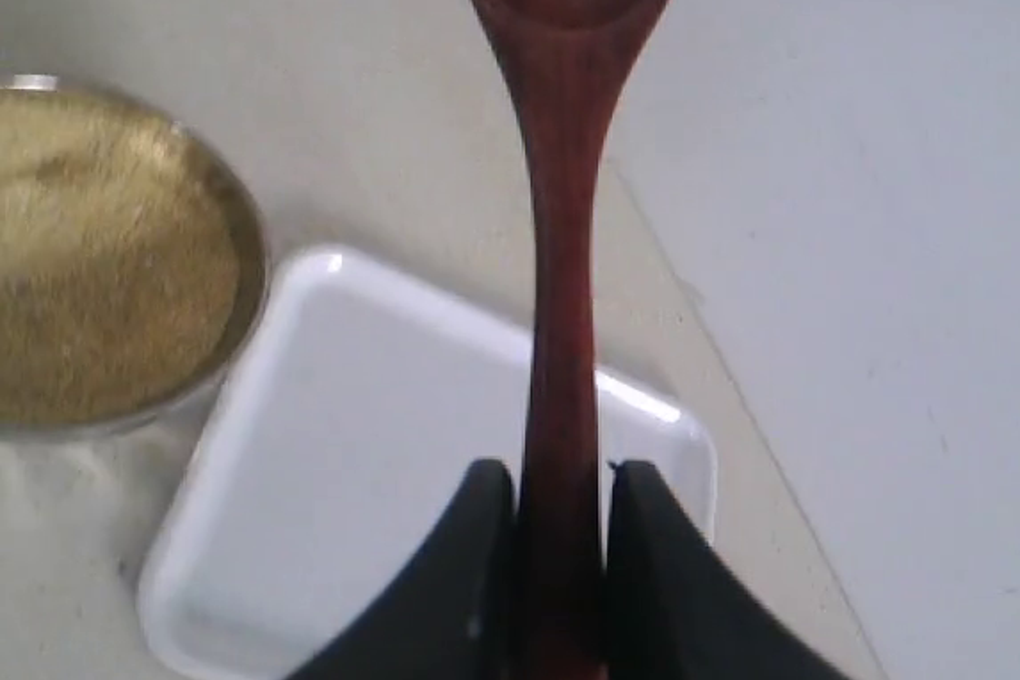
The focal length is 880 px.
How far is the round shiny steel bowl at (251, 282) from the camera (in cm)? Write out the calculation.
Physical size ≈ 12.4 cm
Edge pixels: (133, 98), (133, 420)
Size in the image = 420 - 98 = 322 px
Depth = focal length * physical size / size in the image = 880 * 12.4 / 322 = 33.9 cm
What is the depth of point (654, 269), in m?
0.547
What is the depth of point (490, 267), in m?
0.475
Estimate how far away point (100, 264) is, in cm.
32.9
